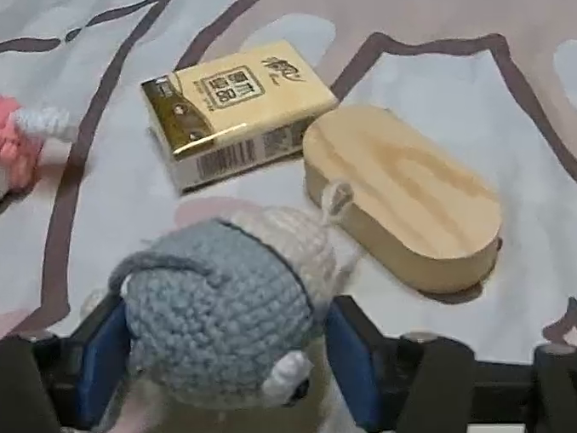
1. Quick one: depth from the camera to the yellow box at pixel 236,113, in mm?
approximately 264 mm
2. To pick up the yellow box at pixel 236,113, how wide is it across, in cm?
approximately 7.4 cm
